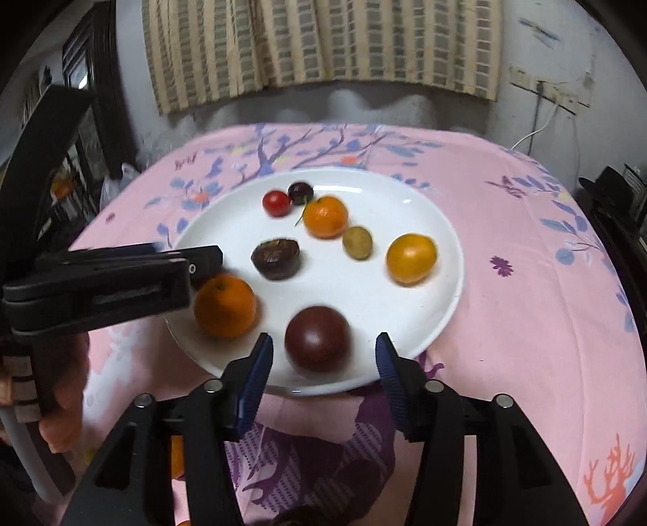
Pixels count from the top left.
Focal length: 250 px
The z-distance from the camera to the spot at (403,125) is 77.8cm.
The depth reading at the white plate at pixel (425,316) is 15.9cm.
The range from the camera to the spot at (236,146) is 43.9cm.
